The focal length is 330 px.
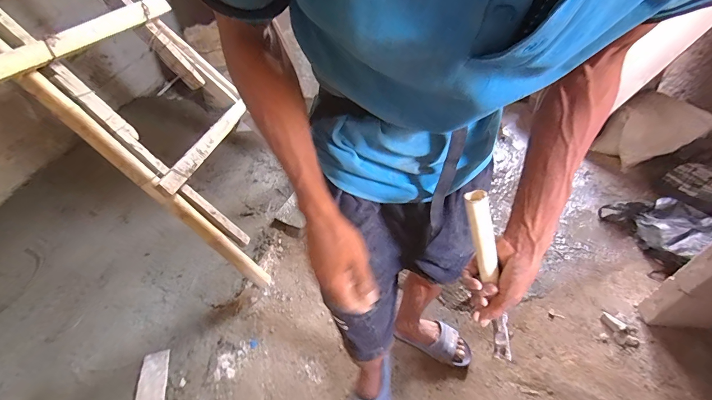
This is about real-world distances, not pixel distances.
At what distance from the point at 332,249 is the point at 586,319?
1.236 metres

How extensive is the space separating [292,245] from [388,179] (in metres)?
1.025

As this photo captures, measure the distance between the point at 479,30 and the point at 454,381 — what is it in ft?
3.645

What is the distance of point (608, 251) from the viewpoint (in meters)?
1.433

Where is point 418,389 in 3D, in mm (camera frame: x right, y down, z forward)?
(197, 597, 1054)

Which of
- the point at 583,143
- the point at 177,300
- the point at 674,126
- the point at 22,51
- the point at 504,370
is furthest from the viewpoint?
the point at 674,126

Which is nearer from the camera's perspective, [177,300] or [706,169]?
[177,300]

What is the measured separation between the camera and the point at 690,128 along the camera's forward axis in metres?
1.764

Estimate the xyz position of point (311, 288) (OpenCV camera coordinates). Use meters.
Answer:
(-0.174, 0.346, 1.305)

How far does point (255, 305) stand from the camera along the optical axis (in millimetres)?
1259

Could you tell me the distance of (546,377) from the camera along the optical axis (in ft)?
3.508

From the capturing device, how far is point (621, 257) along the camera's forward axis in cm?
140.5

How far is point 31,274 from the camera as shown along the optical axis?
4.730 feet

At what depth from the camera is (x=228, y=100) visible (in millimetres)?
2275

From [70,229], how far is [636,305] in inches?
96.58

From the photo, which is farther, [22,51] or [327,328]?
[327,328]

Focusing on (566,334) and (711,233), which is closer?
(566,334)

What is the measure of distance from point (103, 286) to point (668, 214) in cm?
240.6

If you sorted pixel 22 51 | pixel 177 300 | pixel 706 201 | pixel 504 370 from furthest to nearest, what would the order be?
pixel 706 201, pixel 177 300, pixel 504 370, pixel 22 51

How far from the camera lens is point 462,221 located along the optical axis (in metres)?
0.637

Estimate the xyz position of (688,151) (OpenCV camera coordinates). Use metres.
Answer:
(1.695, -0.247, 1.706)

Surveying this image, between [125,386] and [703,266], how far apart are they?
70.53 inches

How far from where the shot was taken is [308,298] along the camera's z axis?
127.2 cm
